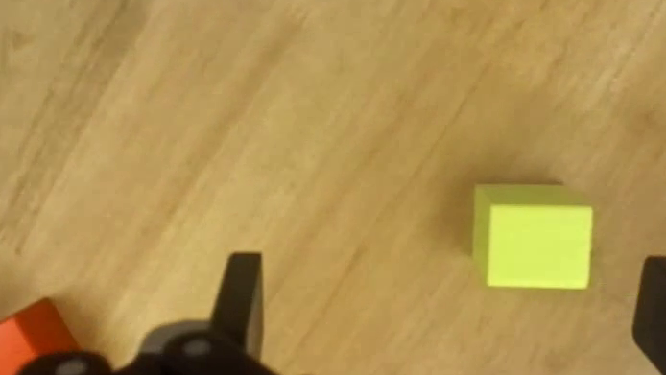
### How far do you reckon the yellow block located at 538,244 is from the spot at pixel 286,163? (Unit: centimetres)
9.5 centimetres

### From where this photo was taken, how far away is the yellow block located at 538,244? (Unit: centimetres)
23.5 centimetres

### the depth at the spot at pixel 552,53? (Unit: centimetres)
26.0 centimetres

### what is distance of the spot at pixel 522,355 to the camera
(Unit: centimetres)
26.8 centimetres

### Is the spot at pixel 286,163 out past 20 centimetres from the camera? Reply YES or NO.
YES

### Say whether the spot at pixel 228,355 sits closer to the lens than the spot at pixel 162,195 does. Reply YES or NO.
YES

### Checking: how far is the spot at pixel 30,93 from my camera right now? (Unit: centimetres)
26.2 centimetres

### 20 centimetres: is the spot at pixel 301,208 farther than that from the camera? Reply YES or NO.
YES

